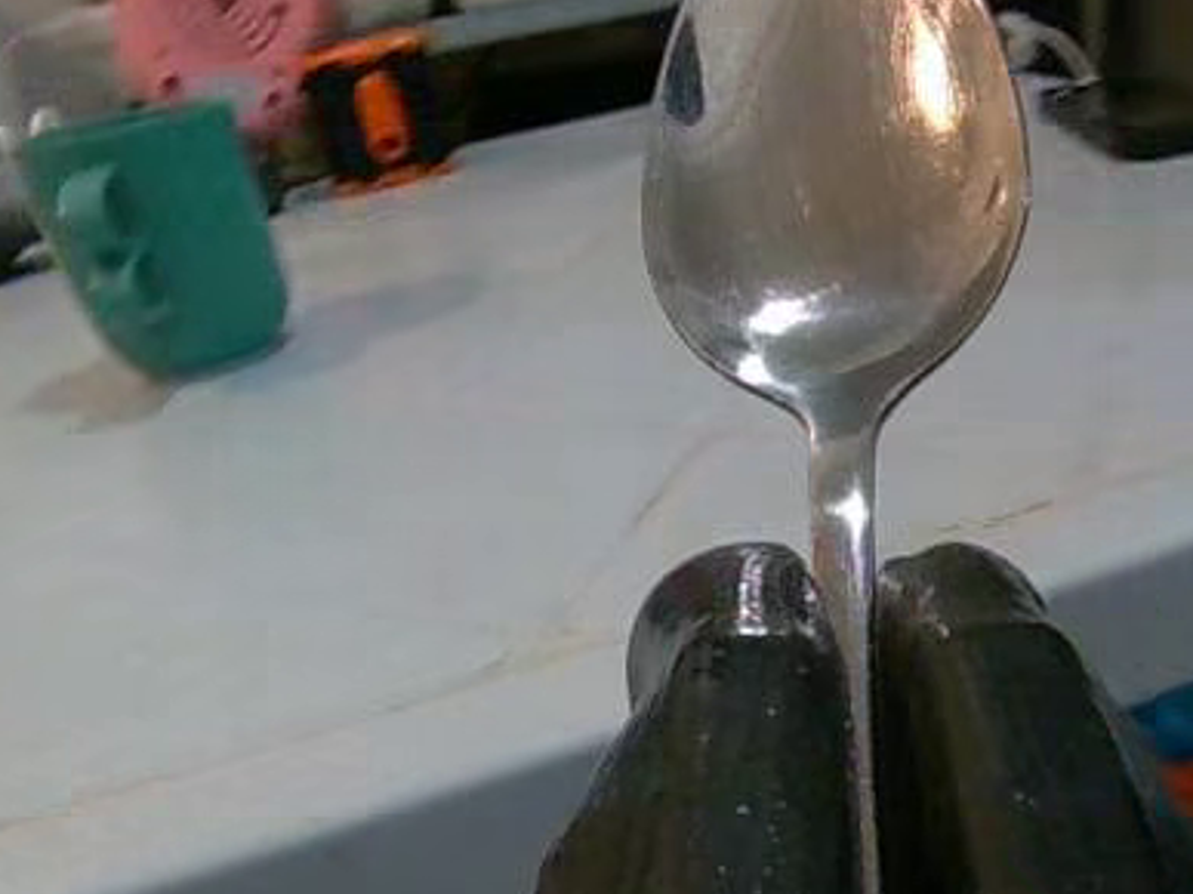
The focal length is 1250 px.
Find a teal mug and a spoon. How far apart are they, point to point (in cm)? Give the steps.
Teal mug: at (149, 208), depth ≈ 43.9 cm
Spoon: at (840, 146), depth ≈ 12.0 cm
Difference across the image ≈ 23.7 cm
Depth difference = 43.9 − 12.0 = 31.9 cm
Total distance = √(difference across the image² + depth difference²) = √(23.7² + 31.9²) = 39.7 cm
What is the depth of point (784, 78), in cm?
12.2
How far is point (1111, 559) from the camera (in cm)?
26.5
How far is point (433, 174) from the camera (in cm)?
80.2
